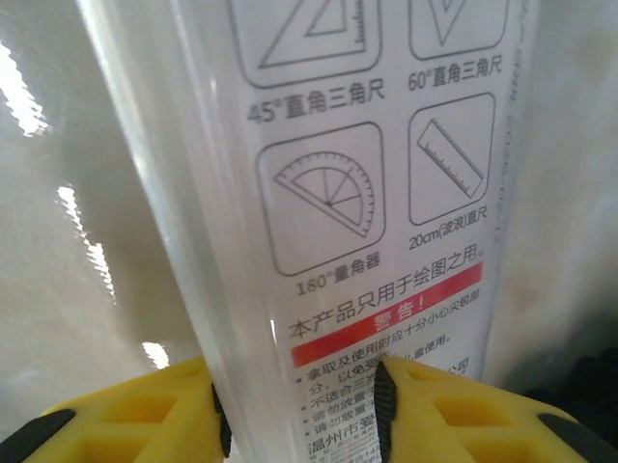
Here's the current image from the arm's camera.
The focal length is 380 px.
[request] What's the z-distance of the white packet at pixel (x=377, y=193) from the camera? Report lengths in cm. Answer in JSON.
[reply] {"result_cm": 8.7}
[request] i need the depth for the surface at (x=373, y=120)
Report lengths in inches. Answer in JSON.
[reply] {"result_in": 3.1}
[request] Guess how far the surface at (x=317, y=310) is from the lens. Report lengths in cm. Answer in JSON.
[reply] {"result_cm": 8.8}
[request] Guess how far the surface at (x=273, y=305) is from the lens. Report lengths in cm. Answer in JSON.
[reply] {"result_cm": 8.4}
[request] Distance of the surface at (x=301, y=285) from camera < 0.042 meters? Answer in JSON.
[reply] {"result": false}
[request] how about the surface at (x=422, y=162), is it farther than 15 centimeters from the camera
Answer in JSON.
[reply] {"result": false}
